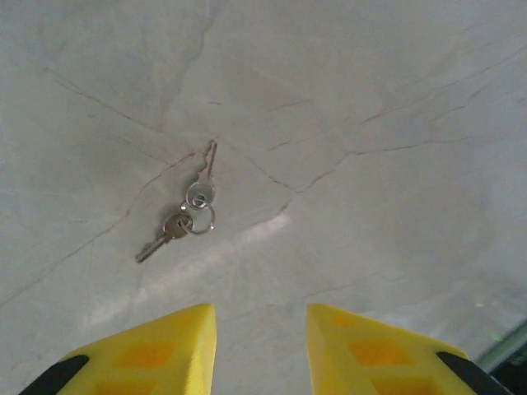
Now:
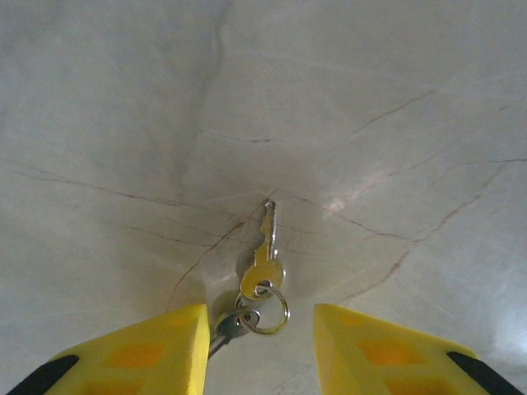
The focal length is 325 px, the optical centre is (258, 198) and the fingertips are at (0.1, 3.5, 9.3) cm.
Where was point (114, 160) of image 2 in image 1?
[124, 91]
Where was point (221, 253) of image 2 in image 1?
[177, 171]
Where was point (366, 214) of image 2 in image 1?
[269, 166]
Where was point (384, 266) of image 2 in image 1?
[277, 205]
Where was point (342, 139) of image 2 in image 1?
[260, 115]
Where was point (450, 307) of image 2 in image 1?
[315, 245]
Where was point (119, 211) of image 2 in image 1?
[119, 126]
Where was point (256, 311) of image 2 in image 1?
[192, 217]
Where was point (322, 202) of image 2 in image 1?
[244, 151]
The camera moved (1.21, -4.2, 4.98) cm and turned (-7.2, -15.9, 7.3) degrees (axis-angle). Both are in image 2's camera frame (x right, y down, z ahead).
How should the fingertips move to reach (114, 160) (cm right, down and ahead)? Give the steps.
Same point in image 1: (124, 91)
Lens distortion: small
With the camera's turn undone = (124, 91) rotated by (7.2, 15.9, -7.3) degrees = (203, 66)
Disparity in y = 66 - 160 = -94 px
Pixels from centre = 66 - 198 = -132 px
Depth = (focal length · move down - pixels from centre · move ahead) / disparity = (325 · (-4.2) - (-132) · 4.98) / (-94) = (-1365 - (-657.36)) / (-94) = -707.64 / (-94) = 7.5 cm
Right of the camera = (x - centre x) · depth / focal length = (114 - 258) · 7.5 / 325 = -3.3 cm
Down from the camera = (y - centre y) · depth / focal length = (160 - 198) · 7.5 / 325 = -0.9 cm
Offset = (right, down, depth) - fingertips = (-3.3, -0.9, 7.5) - (0.1, 3.5, 9.3) = (-3.4, -4.4, -1.8) cm
Between the fingers? no
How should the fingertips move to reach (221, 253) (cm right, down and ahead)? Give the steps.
Same point in image 1: (177, 171)
Lens distortion: small
With the camera's turn undone = (177, 171) rotated by (7.2, 15.9, -7.3) degrees = (263, 135)
Disparity in y = 135 - 253 = -118 px
Pixels from centre = 135 - 198 = -63 px
Depth = (focal length · move down - pixels from centre · move ahead) / disparity = (325 · (-4.2) - (-63) · 4.98) / (-118) = (-1365 - (-313.74)) / (-118) = -1051.26 / (-118) = 8.9 cm
Right of the camera = (x - centre x) · depth / focal length = (221 - 258) · 8.9 / 325 = -1.0 cm
Down from the camera = (y - centre y) · depth / focal length = (253 - 198) · 8.9 / 325 = 1.5 cm
Offset = (right, down, depth) - fingertips = (-1.0, 1.5, 8.9) - (0.1, 3.5, 9.3) = (-1.1, -2.0, -0.4) cm
Between the fingers? no
